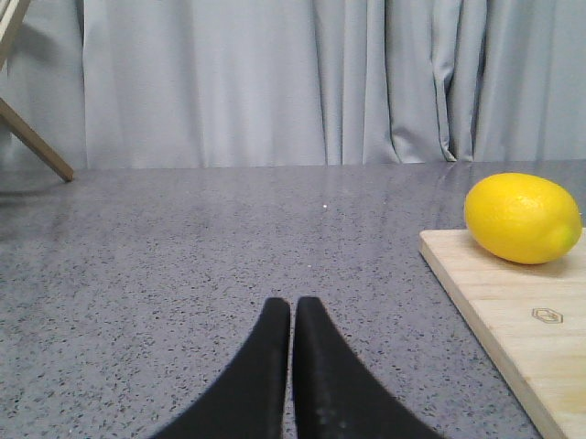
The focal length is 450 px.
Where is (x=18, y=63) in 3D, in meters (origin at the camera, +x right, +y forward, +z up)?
(-0.390, 0.647, 0.195)

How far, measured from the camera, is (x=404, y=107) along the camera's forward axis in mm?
689

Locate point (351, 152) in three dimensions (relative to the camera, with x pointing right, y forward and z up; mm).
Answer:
(90, 709, 77)

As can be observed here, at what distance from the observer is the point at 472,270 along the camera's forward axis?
1.074 feet

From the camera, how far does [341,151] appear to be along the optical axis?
0.713 m

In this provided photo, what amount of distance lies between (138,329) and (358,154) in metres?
0.485

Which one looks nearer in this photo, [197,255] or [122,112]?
[197,255]

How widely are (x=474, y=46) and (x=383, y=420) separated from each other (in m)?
0.678

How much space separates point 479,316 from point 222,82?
0.522 m

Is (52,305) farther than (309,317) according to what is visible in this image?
Yes

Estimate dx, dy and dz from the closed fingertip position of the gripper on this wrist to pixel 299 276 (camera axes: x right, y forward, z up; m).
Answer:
(0.005, 0.245, -0.028)

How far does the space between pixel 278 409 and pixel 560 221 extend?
0.962 feet

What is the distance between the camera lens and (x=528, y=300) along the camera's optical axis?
0.288 m

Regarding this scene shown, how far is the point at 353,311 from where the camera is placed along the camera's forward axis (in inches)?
12.31

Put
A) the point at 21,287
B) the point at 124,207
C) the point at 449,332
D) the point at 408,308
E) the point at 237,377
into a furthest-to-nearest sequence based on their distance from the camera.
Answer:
1. the point at 124,207
2. the point at 21,287
3. the point at 408,308
4. the point at 449,332
5. the point at 237,377

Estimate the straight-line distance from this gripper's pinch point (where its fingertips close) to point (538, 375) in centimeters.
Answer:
16.9

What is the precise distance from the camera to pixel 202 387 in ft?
0.808

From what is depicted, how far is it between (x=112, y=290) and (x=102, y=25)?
0.444m

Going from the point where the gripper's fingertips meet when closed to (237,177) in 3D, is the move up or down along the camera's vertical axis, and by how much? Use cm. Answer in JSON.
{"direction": "up", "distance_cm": 6.7}

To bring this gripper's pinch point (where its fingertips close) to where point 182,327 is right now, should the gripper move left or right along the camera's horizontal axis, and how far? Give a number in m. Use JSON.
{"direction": "left", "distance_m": 0.073}

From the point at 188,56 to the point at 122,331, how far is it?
0.476 m

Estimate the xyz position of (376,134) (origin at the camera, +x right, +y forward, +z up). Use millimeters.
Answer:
(128, 696, 102)

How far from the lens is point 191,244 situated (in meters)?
0.426

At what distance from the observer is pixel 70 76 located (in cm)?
66.5

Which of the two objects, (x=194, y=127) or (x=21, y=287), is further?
(x=194, y=127)

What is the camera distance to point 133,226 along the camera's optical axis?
1.560 ft

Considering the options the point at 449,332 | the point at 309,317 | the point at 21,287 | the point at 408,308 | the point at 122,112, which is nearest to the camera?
the point at 309,317
